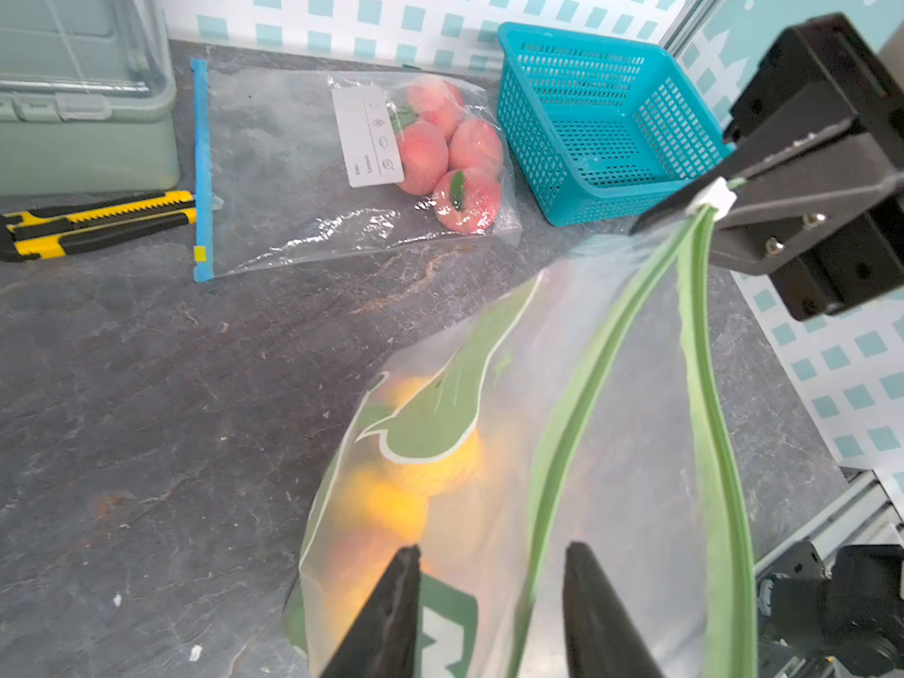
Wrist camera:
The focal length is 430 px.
in-plane offset from the gripper's centerline to the yellow utility knife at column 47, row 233 (centimeters; use signs: + is left and up) ... [34, 0]
the yellow utility knife forward distance from tips along the approach axis (centimeters) ... 26
